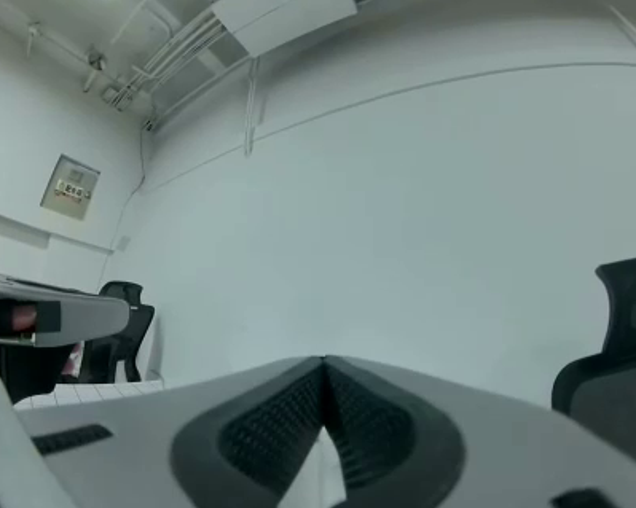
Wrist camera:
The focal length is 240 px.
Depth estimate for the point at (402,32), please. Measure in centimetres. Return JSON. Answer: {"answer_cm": 110}
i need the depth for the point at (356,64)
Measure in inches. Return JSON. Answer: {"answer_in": 47}
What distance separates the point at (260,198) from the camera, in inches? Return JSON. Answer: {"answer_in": 50}
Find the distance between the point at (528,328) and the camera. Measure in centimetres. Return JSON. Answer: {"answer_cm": 60}
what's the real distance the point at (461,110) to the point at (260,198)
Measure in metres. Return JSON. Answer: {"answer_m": 1.05}
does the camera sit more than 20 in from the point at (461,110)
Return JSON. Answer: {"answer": true}
